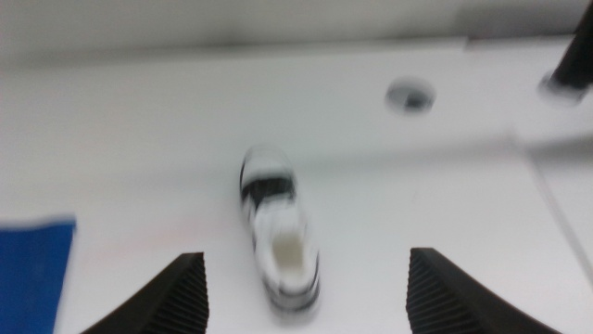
Give me the depth of the point at x=502, y=164. In centimetres, please. Roughly is fine. Just the number.
Answer:
43
Give me the depth of the point at x=557, y=291. In centimetres, please. Roughly is fine. Just the number.
Answer:
37
Give me the depth of the point at x=336, y=129. In centimetres, please. Roughly is fine. Just the number.
Answer:
45
Give me the depth of the point at x=497, y=179. In centimetres, please. Roughly is fine. Just the number.
Answer:
42
Give me the depth of the point at x=454, y=271. In centimetres, please. Roughly is fine. Just the number.
Answer:
10
Give me the depth of the point at x=119, y=127. In centimetres, please. Roughly is fine. Just the number.
Answer:
45
Along the viewing direction, how far away is the point at x=459, y=137 in centimetres? Roughly is fine. Just the number.
Answer:
45
